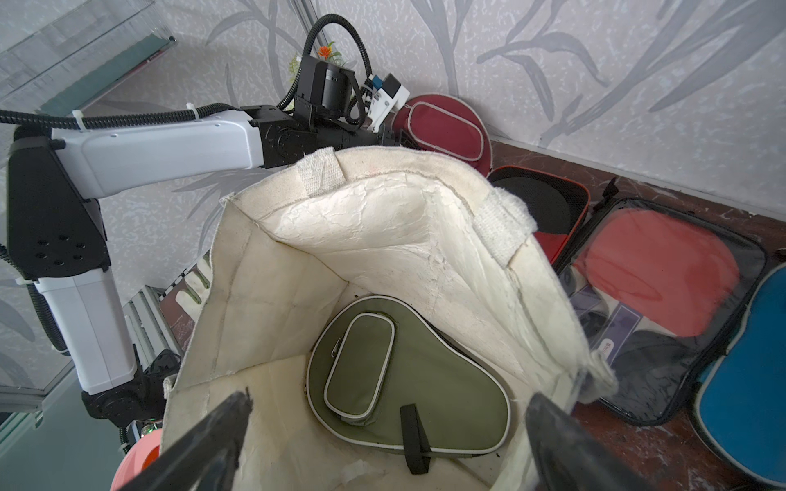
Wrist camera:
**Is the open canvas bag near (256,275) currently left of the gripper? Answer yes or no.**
yes

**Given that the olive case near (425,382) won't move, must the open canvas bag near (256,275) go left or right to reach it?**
right

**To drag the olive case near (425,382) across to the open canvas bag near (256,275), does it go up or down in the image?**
up

